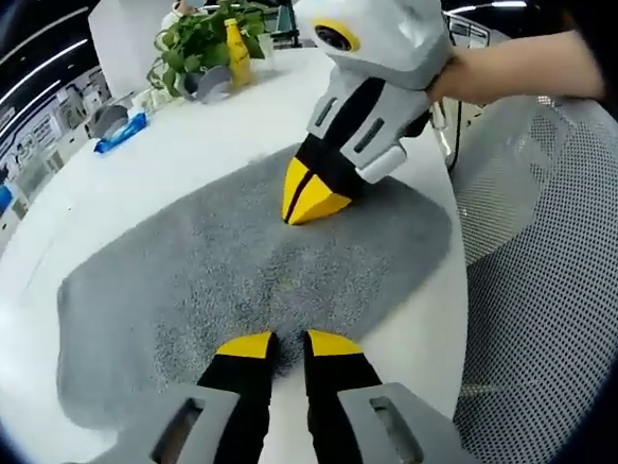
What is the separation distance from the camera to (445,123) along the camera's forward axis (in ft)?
2.826

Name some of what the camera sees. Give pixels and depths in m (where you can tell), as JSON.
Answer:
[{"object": "potted plant", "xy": [199, 36]}, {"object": "white table", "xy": [178, 154], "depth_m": 0.284}, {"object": "mesh chair", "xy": [561, 291]}, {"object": "grey towel", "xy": [232, 269], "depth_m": 0.143}, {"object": "yellow bottle", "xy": [239, 51], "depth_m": 0.417}]

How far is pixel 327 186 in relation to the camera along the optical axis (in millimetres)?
144

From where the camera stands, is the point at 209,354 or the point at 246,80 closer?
the point at 209,354

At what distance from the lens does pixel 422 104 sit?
0.101m

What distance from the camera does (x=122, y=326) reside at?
103 millimetres

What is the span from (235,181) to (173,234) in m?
0.080

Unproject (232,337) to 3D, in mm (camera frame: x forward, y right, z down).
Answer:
(114, -43, 61)

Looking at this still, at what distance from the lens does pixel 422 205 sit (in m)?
0.192

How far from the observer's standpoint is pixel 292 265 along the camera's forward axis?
149mm

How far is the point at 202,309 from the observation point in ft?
0.400

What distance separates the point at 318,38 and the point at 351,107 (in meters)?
0.055

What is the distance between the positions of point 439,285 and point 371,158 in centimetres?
10.3

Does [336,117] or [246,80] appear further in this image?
[246,80]

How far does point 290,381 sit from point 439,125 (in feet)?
3.862

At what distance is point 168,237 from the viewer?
0.506ft

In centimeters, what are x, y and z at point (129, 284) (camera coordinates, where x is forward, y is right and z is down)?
(12.4, -13.2, 3.9)
